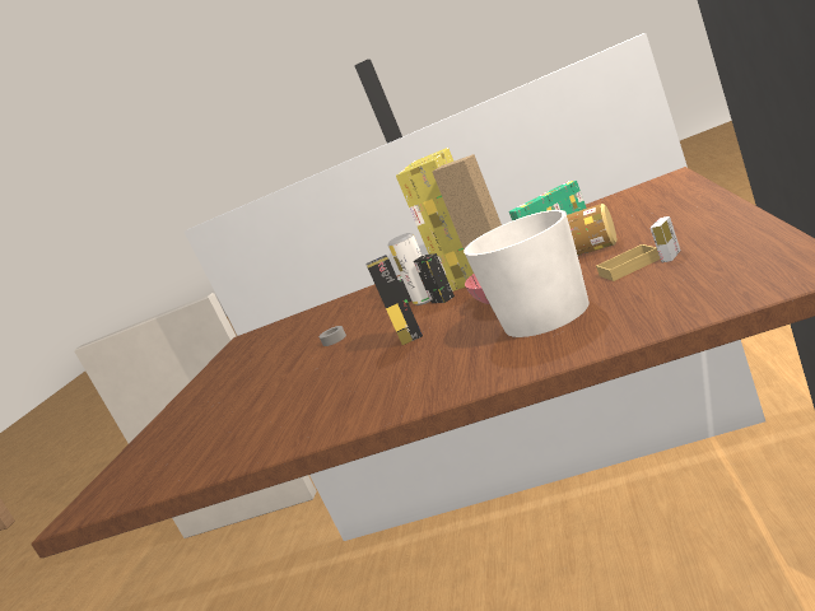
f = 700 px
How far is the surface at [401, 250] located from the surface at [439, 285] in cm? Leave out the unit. 10.1
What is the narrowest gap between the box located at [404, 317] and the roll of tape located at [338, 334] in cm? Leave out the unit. 18.1
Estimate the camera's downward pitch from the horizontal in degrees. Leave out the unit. 15
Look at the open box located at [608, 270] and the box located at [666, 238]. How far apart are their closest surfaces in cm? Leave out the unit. 0.7
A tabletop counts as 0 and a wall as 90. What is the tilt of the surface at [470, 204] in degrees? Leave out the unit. 90
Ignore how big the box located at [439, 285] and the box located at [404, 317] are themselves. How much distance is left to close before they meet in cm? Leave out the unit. 10.9
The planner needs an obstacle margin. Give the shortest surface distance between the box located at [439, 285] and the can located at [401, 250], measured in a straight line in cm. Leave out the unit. 1.0
